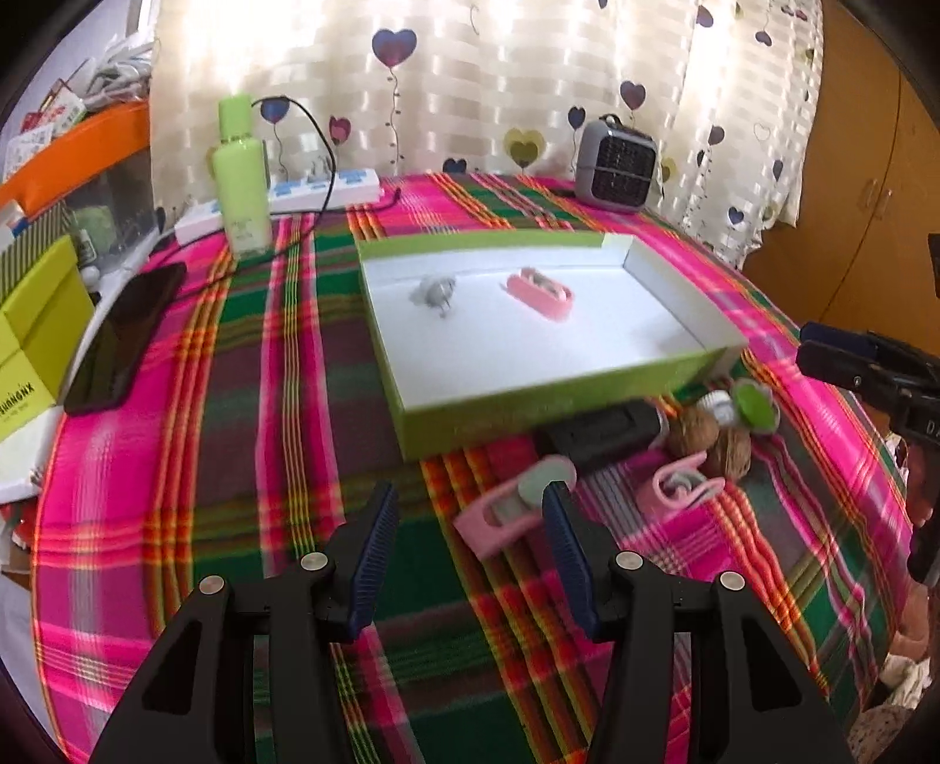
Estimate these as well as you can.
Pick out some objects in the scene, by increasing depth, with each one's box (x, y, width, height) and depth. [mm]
small grey object: [720, 571, 26, 20], 56 mm
small grey object: [199, 575, 25, 20], 58 mm
small grey object: [615, 551, 28, 20], 71 mm
small grey object: [301, 552, 27, 20], 73 mm
pink plastic clip: [454, 455, 122, 106], 128 mm
pink plastic clip: [636, 451, 90, 70], 150 mm
green round cap: [731, 384, 45, 46], 163 mm
green and white box: [359, 231, 388, 229], 199 mm
green bottle: [212, 95, 60, 165], 201 mm
small grey object: [412, 277, 44, 40], 217 mm
pink plastic clip: [506, 267, 67, 54], 226 mm
white power strip: [174, 169, 208, 77], 338 mm
grey portable fan: [575, 114, 82, 98], 379 mm

